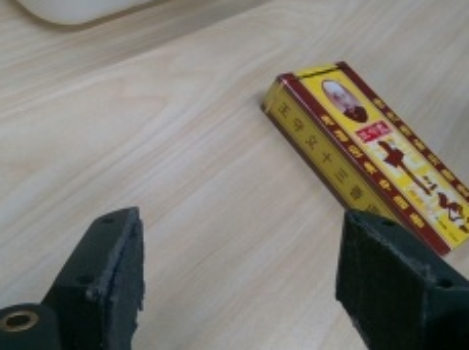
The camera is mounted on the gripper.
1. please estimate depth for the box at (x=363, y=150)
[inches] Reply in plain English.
The z-distance from the camera to the box at (x=363, y=150) is 8.6 in.
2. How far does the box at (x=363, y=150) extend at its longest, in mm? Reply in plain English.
The true length of the box at (x=363, y=150), not its pixel size, is 118 mm.
